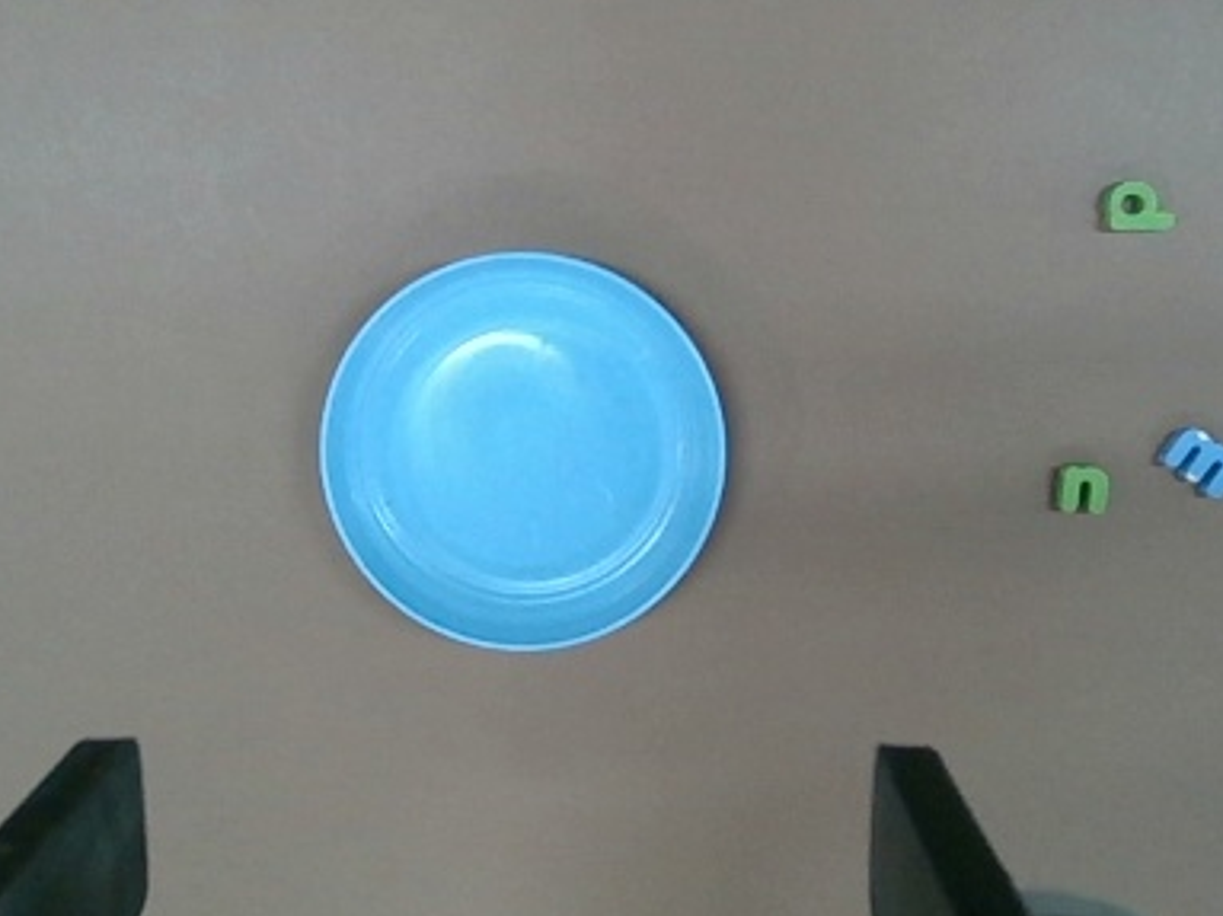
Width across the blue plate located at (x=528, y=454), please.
7.9 inches
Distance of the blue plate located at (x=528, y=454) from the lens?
24.8 inches
